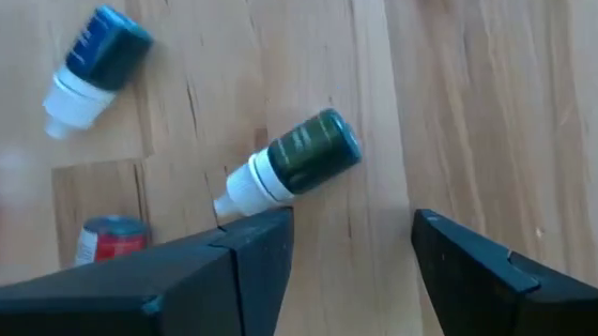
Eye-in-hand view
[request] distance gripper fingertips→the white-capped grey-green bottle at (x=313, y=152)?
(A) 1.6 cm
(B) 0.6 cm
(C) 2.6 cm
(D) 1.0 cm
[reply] C
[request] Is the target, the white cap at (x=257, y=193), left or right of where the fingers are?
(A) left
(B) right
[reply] A
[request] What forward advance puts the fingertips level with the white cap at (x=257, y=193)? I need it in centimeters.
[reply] 0.5 cm
